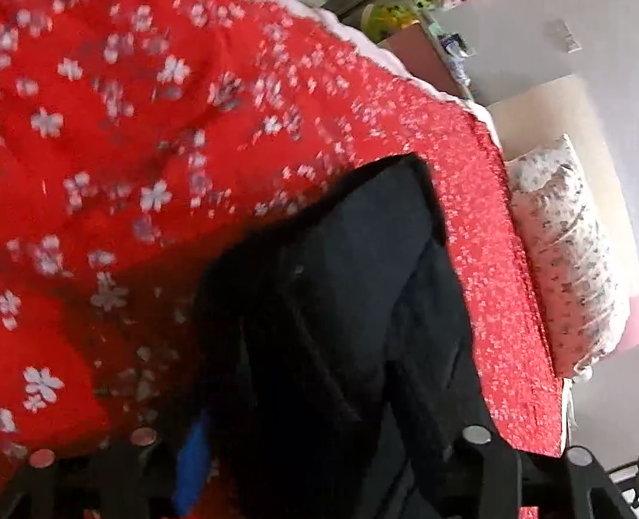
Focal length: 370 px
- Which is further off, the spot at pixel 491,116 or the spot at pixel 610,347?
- The spot at pixel 491,116.
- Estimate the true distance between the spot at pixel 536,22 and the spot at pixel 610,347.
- ~1601 millimetres.
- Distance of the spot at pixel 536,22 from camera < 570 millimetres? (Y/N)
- N.
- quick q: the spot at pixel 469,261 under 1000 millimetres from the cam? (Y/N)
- Y.
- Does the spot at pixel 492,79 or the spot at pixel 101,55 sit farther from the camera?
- The spot at pixel 492,79.
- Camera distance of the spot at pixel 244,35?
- ~156 millimetres.
